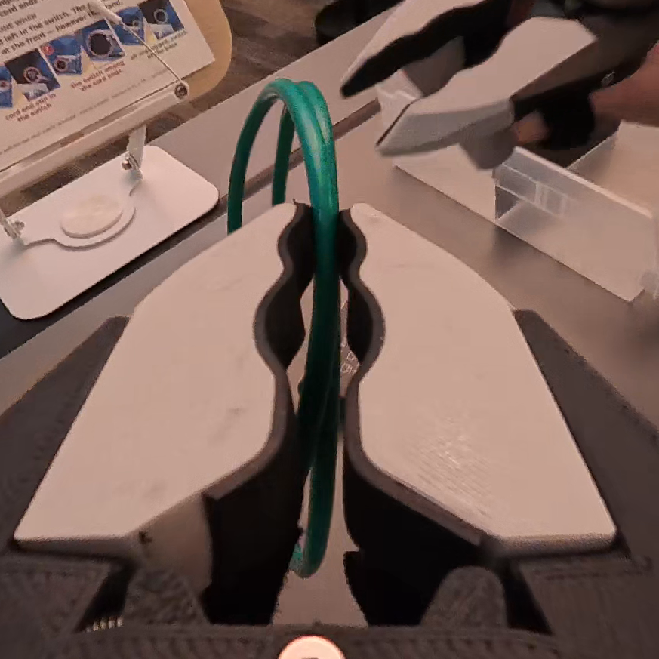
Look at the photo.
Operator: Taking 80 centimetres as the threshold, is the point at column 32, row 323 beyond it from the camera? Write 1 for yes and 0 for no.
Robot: 0
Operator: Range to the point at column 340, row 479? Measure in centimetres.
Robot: Approximately 40.8 centimetres
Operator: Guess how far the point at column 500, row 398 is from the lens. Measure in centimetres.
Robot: Approximately 8.2 centimetres
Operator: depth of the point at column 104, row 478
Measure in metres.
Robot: Approximately 0.073 metres
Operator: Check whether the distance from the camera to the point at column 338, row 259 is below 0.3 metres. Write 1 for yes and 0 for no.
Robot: 1
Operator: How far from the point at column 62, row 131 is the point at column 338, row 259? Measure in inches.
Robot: Approximately 16.3 inches
